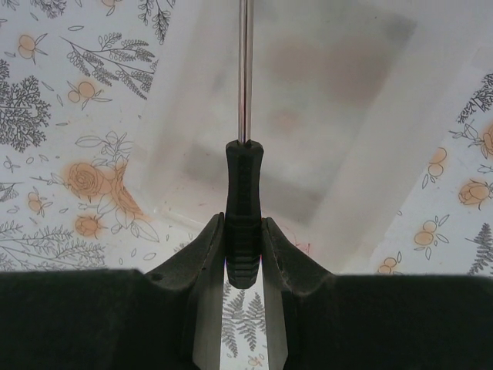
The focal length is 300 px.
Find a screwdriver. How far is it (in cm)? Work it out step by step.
Pixel: (243, 152)
Edge pixels: (227, 144), (260, 144)
Span in the image = 260 - 227 = 33 px
Real span ~ 1.4 cm
Distance = focal length * real span / span in the image = 300 * 1.4 / 33 = 12.7 cm
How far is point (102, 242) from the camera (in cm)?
24.7
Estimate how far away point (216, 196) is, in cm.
22.3
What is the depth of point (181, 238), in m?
0.24
